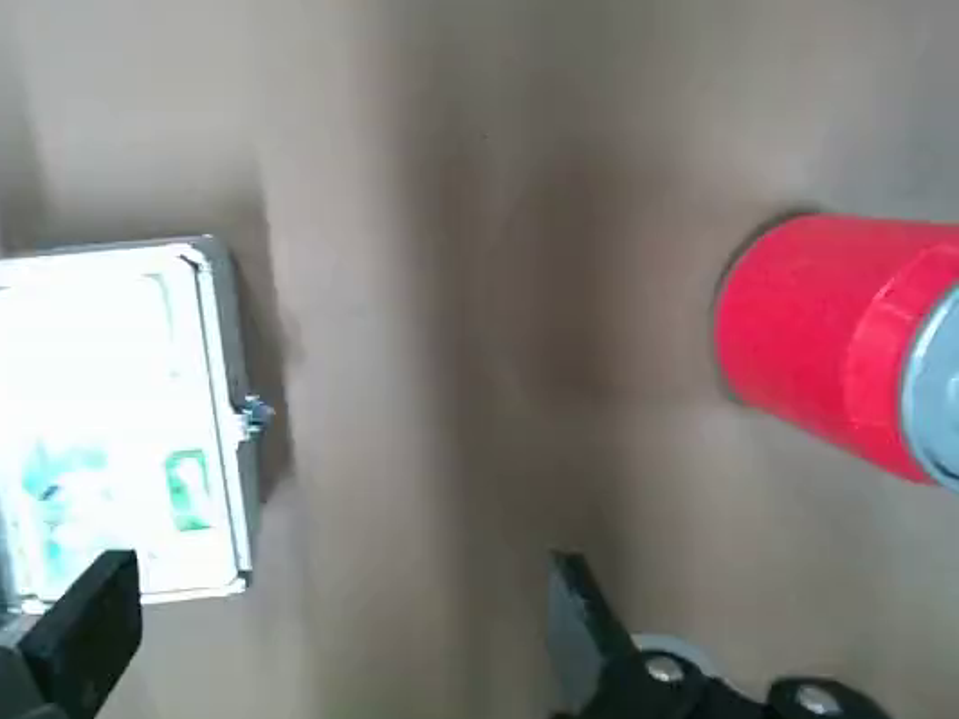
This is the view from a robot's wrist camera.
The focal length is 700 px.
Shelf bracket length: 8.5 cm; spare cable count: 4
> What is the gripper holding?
The gripper isn't holding anything.
> The gripper needs to line up with the spot at (833, 357); what side-to-side move does that take? Tell me briefly.
0.306 metres right.
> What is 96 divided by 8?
It's 12.
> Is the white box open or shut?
The white box looks shut.
> Tell me how much farther the gripper must advance to line up with the spot at (833, 357). Tell me briefly.
Around 0.321 metres to go.
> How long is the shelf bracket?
The shelf bracket is 8.5 cm long.
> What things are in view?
There is a red can with a silvery end, a shiny white box with green markings, and black gripper fingers on a brownish surface.
